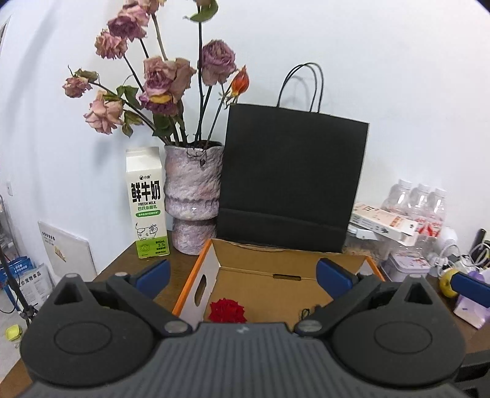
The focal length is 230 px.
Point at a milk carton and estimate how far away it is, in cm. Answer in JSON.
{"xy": [146, 202], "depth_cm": 42.4}
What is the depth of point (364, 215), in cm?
41.6
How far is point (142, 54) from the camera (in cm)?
46.2
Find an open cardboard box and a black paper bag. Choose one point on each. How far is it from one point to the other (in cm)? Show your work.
Open cardboard box: at (266, 269), depth ≈ 45.1 cm
Black paper bag: at (291, 180), depth ≈ 40.2 cm
Gap in the image plane ≈ 17.9 cm
Depth gap = 45.1 - 40.2 = 4.9 cm
Straight-line distance = √(gap in the image plane² + depth gap²) = √(17.9² + 4.9²) = 18.6 cm
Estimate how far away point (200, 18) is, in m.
0.207
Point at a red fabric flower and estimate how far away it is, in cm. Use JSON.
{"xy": [227, 310], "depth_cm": 32.2}
